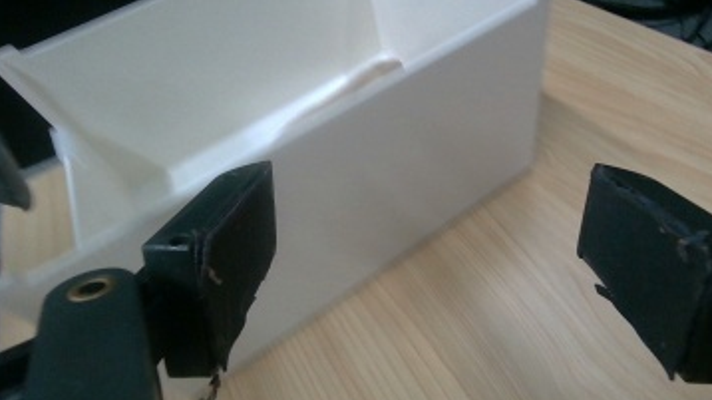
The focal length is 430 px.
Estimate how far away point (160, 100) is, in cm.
35.0
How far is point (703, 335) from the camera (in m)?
0.066
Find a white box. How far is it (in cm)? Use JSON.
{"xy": [337, 58], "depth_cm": 42.2}
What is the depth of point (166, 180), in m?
0.379
